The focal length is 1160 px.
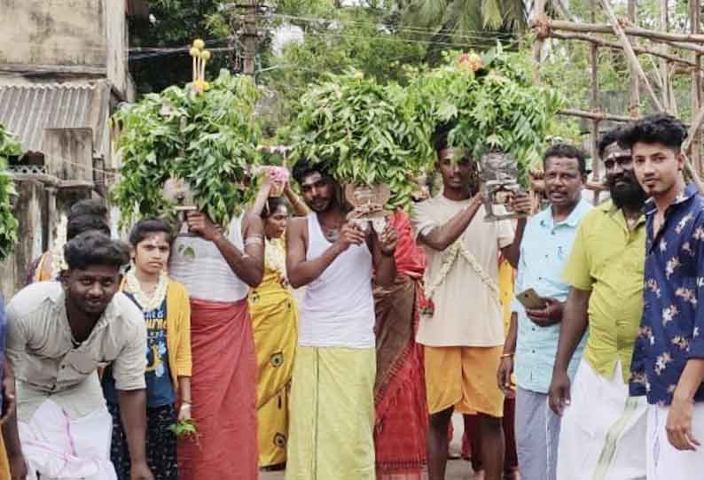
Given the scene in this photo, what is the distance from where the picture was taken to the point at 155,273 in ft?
19.8

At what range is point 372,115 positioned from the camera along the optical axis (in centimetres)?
595

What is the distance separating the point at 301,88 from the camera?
24406mm

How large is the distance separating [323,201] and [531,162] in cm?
111

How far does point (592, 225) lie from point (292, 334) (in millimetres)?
3160

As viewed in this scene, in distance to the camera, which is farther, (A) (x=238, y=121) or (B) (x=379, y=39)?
(B) (x=379, y=39)

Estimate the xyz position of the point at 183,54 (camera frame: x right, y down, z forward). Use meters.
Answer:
(-3.90, -4.31, 27.00)

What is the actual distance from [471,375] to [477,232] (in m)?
0.81

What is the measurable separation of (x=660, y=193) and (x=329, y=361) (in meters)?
2.22

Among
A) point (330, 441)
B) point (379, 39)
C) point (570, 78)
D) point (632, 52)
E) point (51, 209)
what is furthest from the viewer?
point (379, 39)

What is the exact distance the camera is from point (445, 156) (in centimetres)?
634

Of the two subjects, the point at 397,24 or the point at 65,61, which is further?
the point at 397,24

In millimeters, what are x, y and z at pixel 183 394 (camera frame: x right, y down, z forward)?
(-876, 803, 6031)

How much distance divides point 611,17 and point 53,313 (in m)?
4.26

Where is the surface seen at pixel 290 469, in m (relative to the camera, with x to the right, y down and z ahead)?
(-0.33, 1.21, 6.14)

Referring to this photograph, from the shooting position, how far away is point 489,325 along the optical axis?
6.50 meters

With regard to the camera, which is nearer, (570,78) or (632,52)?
(632,52)

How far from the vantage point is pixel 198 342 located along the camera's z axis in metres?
6.18

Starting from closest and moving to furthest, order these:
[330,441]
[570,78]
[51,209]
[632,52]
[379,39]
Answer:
[330,441] → [632,52] → [51,209] → [570,78] → [379,39]

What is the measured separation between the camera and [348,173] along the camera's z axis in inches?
233

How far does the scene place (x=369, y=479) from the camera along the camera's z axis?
239 inches

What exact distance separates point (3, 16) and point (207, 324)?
16.3m

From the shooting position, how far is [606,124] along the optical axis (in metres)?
11.9
